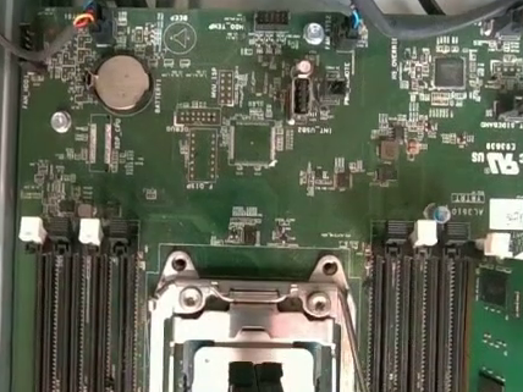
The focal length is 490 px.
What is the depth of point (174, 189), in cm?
18.2
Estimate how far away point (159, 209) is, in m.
0.182
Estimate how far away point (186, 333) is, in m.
0.174
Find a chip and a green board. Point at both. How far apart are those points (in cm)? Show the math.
Chip: at (447, 67), depth ≈ 18.2 cm
Green board: at (212, 165), depth ≈ 18.2 cm
Gap across the image ≈ 9.6 cm
Depth gap = 18.2 - 18.2 = 0.0 cm
Straight-line distance = sqrt(gap across the image^2 + depth gap^2) = sqrt(9.6^2 + 0.0^2) = 9.6 cm
